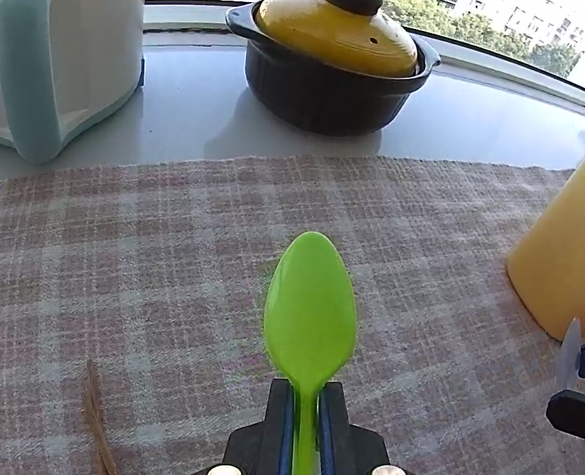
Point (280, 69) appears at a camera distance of 31.6 centimetres.
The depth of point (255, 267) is 25.9 centimetres.
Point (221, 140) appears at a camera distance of 33.0 centimetres.
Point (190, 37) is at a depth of 43.2 centimetres.
